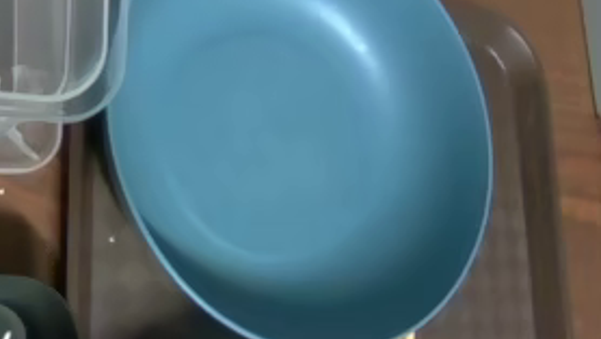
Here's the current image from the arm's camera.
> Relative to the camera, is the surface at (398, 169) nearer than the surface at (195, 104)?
No.
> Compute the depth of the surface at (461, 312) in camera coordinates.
40.7 cm.
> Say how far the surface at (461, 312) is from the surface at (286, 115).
15.1 cm.
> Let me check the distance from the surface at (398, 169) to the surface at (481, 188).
4.2 cm.
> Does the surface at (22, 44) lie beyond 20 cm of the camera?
Yes.
